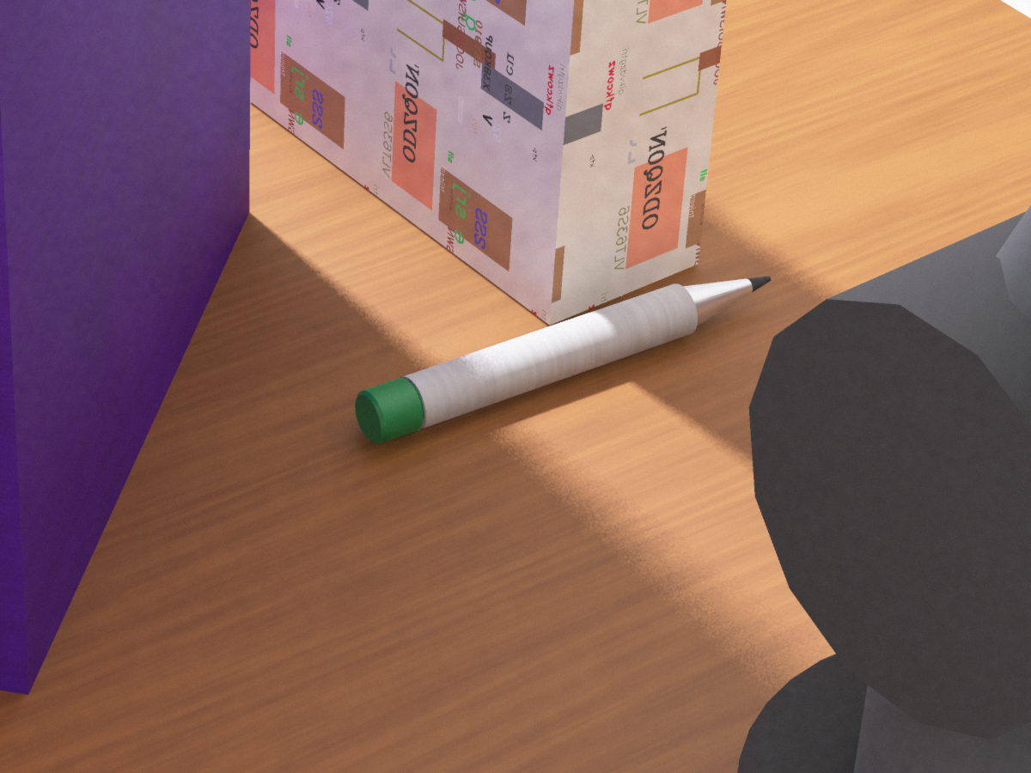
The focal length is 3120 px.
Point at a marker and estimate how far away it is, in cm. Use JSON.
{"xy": [542, 357], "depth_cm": 88.8}
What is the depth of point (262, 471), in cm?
85.9
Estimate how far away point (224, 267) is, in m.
0.940
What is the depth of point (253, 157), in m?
0.991
